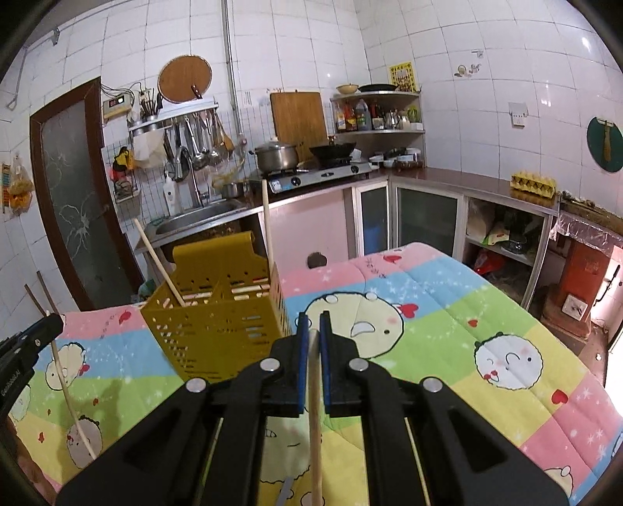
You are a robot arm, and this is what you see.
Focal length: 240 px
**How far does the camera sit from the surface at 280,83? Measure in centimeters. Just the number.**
144.4

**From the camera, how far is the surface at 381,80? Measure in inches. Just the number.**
68.4

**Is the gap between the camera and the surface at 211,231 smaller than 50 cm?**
No.

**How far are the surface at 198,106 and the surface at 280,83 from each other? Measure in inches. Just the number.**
25.7

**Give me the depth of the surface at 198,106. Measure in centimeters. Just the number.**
117.3

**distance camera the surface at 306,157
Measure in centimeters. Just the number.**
159.1

